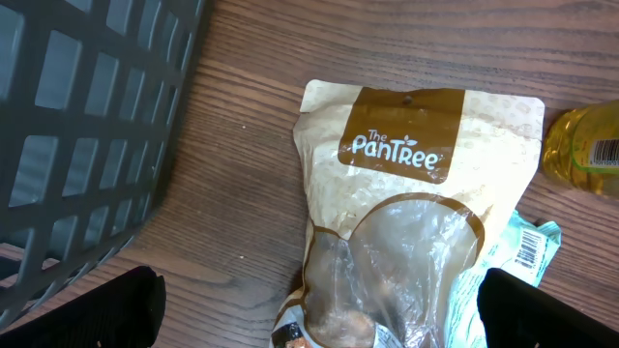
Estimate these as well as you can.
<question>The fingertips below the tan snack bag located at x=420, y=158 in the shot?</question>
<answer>Yes.</answer>
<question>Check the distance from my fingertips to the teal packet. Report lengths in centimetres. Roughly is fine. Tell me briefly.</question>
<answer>I estimate 19 centimetres.</answer>
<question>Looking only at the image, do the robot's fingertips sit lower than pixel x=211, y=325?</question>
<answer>No.</answer>
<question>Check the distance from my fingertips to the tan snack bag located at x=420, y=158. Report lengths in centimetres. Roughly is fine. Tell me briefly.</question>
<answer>I estimate 13 centimetres.</answer>
